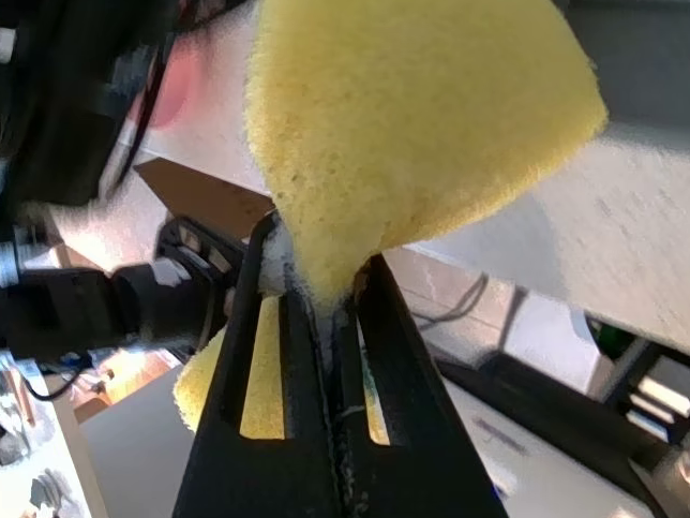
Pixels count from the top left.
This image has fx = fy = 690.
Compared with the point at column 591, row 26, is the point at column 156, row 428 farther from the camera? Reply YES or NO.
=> YES
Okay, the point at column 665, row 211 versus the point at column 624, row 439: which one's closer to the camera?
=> the point at column 665, row 211
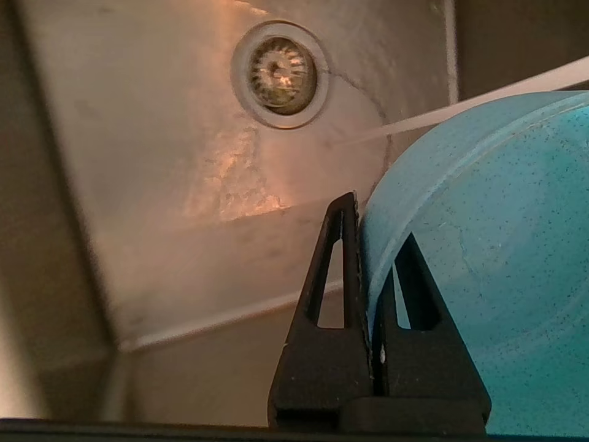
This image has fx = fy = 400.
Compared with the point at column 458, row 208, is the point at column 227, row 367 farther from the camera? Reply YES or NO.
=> YES
